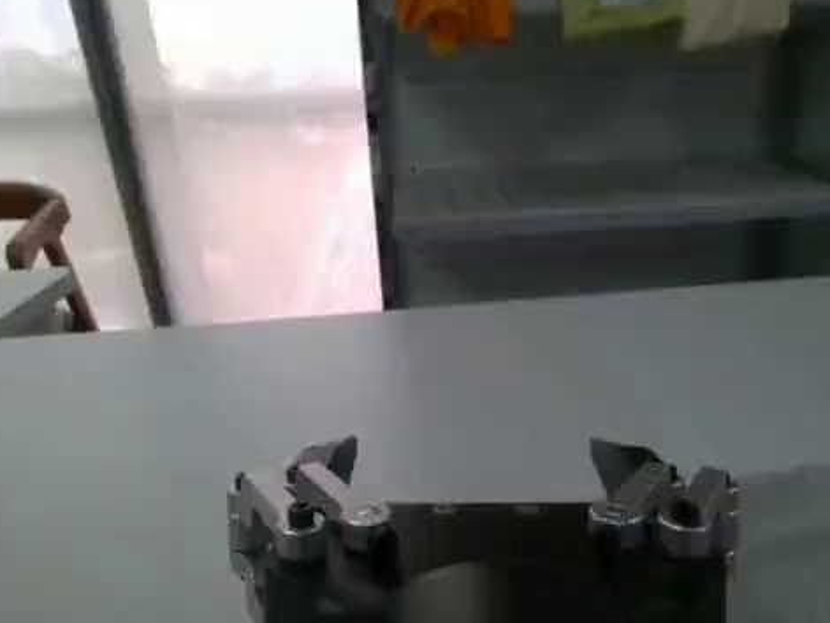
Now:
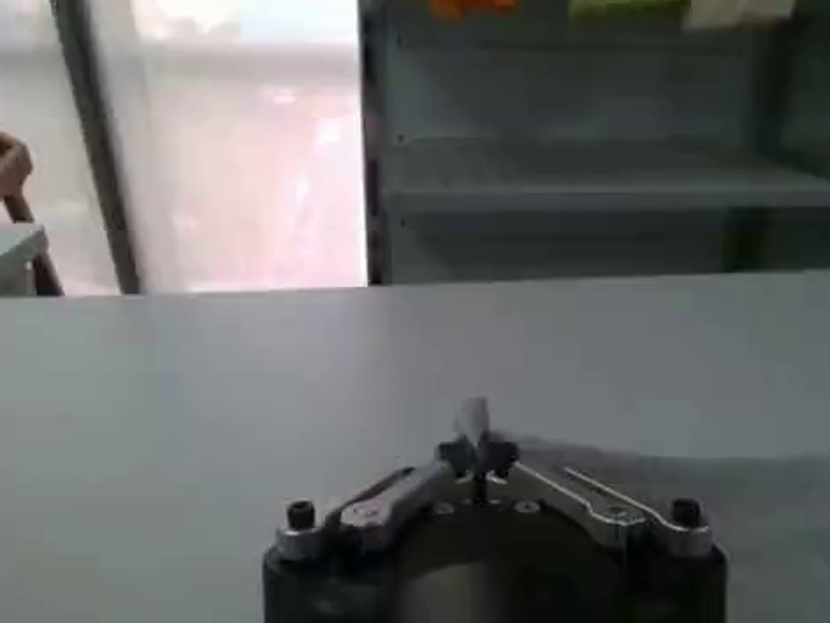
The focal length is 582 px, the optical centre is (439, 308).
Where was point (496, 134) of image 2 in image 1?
[507, 161]
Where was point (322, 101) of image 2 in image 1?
[341, 140]
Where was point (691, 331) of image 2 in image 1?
[673, 343]
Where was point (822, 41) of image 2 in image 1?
[828, 51]
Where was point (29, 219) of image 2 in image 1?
[65, 263]
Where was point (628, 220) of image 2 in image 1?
[644, 239]
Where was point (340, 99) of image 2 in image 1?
[353, 138]
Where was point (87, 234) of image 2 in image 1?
[122, 276]
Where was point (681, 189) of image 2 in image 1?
[690, 204]
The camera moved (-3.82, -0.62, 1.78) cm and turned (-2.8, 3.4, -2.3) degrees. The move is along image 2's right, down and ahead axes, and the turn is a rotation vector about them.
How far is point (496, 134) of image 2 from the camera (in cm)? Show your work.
Same point in image 1: (507, 161)
Lens distortion: small
With the camera's turn undone = (507, 161) rotated by (2.8, -3.4, 2.3) degrees = (479, 133)
Disparity in x = 479 - 496 = -17 px
Pixels from centre = 479 - 439 = 40 px
Depth = (focal length × move right - pixels from centre × move ahead) / disparity = (582 × (-3.82) - 40 × 1.78) / (-17) = (-2223.24 - 71.2) / (-17) = -2294.44 / (-17) = 135.0 cm
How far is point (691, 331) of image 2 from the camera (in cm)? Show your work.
Same point in image 1: (673, 343)
Lens distortion: small
With the camera's turn undone = (673, 343) rotated by (2.8, -3.4, 2.3) degrees = (632, 323)
Disparity in x = 632 - 691 = -59 px
Pixels from centre = 632 - 439 = 193 px
Depth = (focal length × move right - pixels from centre × move ahead) / disparity = (582 × (-3.82) - 193 × 1.78) / (-59) = (-2223.24 - 343.54) / (-59) = -2566.78 / (-59) = 43.5 cm
